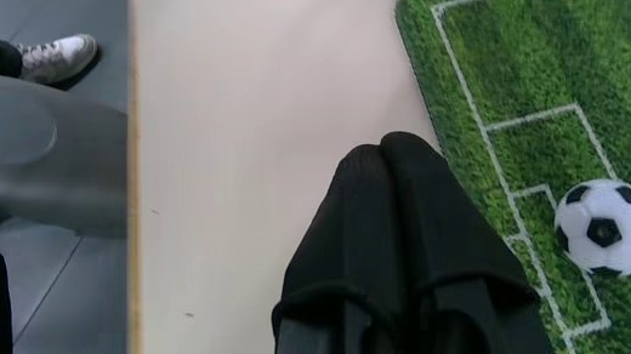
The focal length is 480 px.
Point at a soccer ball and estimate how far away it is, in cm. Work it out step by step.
Location: (606, 222)
Edges: (607, 180), (607, 273)
Size in the image = 273 - 180 = 93 px
Physical size: about 2.1 cm
Distance from the camera = focal length * physical size / size in the image = 480 * 2.1 / 93 = 10.8 cm
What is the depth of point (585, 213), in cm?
10.6
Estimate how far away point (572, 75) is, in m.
0.14
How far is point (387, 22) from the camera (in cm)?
15.9
